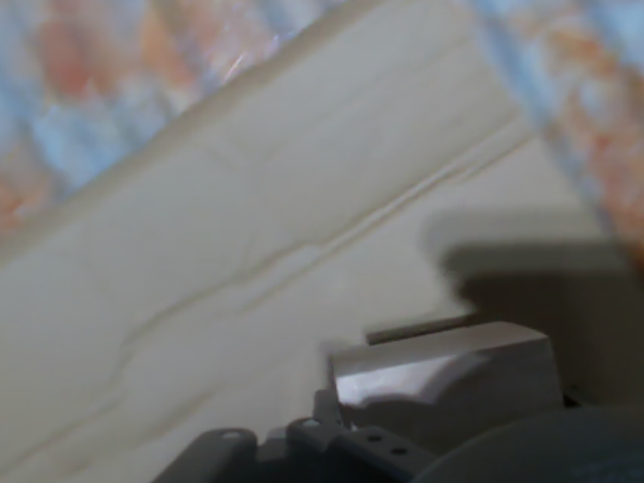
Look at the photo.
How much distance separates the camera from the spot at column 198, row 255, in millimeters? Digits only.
336
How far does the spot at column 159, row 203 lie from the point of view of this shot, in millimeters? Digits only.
336
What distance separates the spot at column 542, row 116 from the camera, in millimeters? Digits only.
328
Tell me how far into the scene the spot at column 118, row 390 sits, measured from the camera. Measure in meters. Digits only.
0.343
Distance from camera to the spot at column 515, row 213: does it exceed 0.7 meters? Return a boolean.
false
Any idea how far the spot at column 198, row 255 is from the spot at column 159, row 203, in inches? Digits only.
1.3
